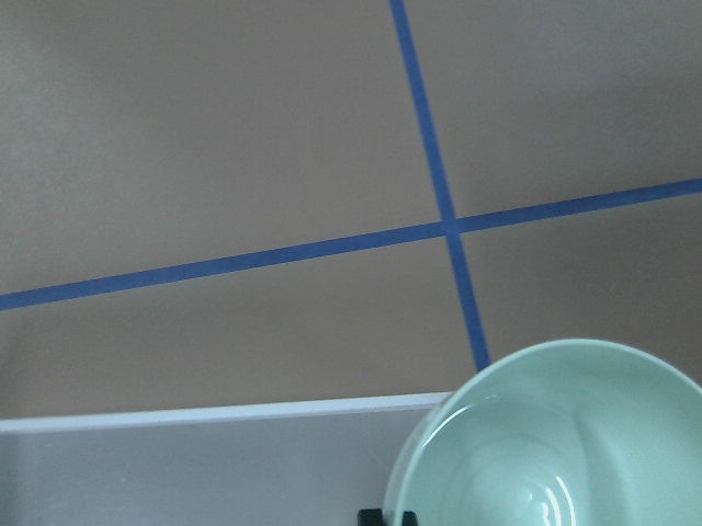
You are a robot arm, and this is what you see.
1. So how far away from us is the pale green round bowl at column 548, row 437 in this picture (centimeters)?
21.4 centimeters.
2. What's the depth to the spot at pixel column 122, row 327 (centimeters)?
31.9 centimeters.
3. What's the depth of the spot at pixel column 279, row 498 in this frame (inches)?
11.9 inches.
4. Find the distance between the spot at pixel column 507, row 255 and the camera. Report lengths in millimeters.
329 millimeters.
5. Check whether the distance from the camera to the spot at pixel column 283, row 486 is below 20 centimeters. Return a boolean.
False
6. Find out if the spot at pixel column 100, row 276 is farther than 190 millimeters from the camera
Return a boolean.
True
